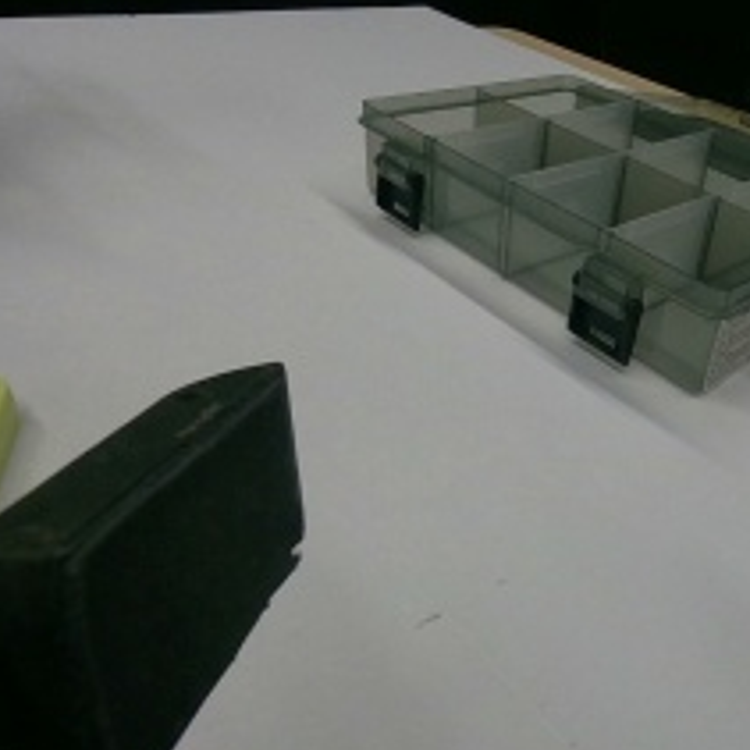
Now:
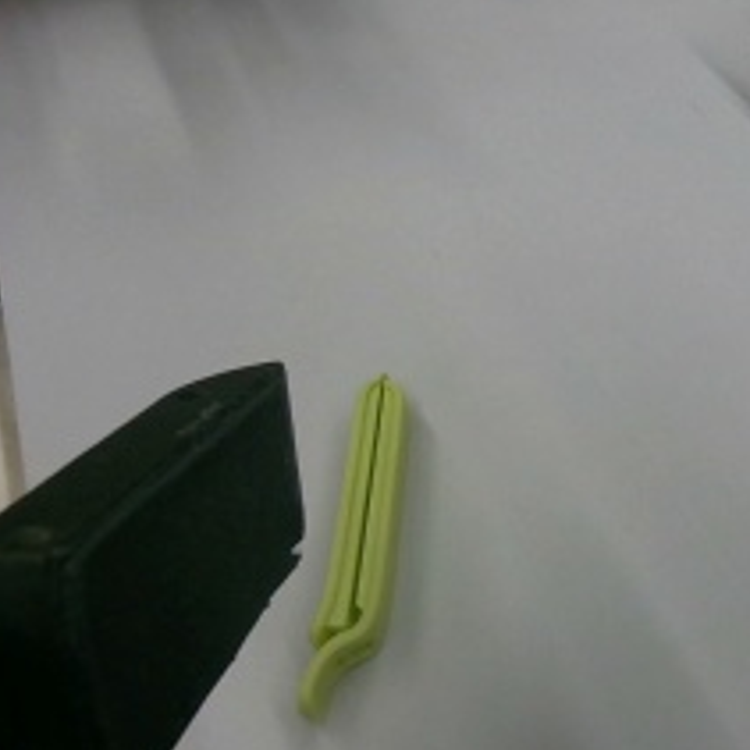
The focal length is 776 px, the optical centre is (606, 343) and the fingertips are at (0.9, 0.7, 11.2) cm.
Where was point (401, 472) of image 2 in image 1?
out of view
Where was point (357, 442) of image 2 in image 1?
out of view
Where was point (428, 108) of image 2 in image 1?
[71, 228]
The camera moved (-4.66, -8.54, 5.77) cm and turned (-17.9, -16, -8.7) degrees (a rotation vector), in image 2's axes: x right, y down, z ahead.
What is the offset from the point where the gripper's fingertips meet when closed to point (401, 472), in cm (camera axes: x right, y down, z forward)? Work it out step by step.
Match in image 1: out of view, so can't triangulate
Estimated depth ≈ 16.1 cm
Right of the camera = (x − centre x) × depth / focal length = (401 − 606) × 16.1 / 776 = -4.3 cm
Down from the camera = (y − centre y) × depth / focal length = (472 − 343) × 16.1 / 776 = 2.7 cm
From the fingertips = (right, down, depth) − fingertips = (-4.3, 2.7, 16.1) − (0.9, 0.7, 11.2) = (-5.2, 2.0, 4.9) cm
Between the fingers? no
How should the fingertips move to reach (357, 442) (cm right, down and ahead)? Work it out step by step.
Match in image 1: out of view, so can't triangulate
Estimated depth ≈ 15.6 cm
Right of the camera = (x − centre x) × depth / focal length = (357 − 606) × 15.6 / 776 = -5.0 cm
Down from the camera = (y − centre y) × depth / focal length = (442 − 343) × 15.6 / 776 = 2.0 cm
From the fingertips = (right, down, depth) − fingertips = (-5.0, 2.0, 15.6) − (0.9, 0.7, 11.2) = (-5.9, 1.3, 4.4) cm
Between the fingers? no
